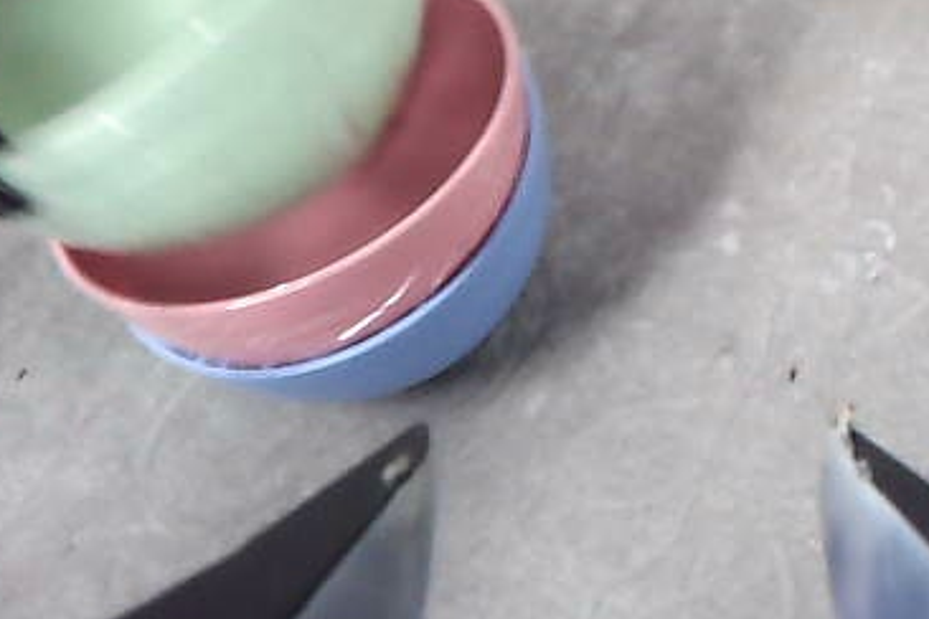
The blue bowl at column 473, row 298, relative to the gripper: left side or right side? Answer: The side of the gripper that the blue bowl at column 473, row 298 is on is the left.
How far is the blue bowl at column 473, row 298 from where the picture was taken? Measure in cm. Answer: In this image, the depth of the blue bowl at column 473, row 298 is roughly 32.9 centimeters.
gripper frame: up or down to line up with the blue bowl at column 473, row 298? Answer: To aim directly at the blue bowl at column 473, row 298, the end effector must shift, in its own frame, down.
